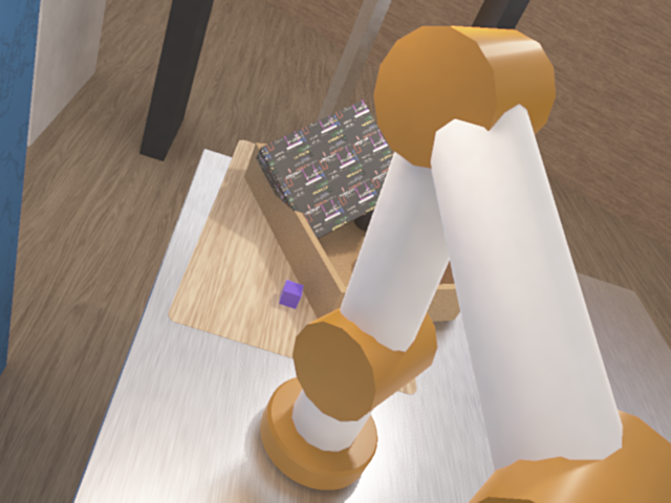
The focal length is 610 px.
Out of the box seen at 329,168 and the surface at 501,107, which one is the farther away?
A: the surface at 501,107 B: the box seen at 329,168
Answer: B
Checking: how far is the box seen at 329,168 from the block seen at 290,294?
A: 22.9 centimetres B: 33.8 centimetres
Answer: A
Estimate how far from the lens the block seen at 290,294 is.
A: 88.0 centimetres B: 62.5 centimetres
Answer: A
What's the camera depth reading for the surface at 28,484?
A: 529.9 centimetres B: 132.2 centimetres C: 210.0 centimetres D: 333.5 centimetres
Answer: B
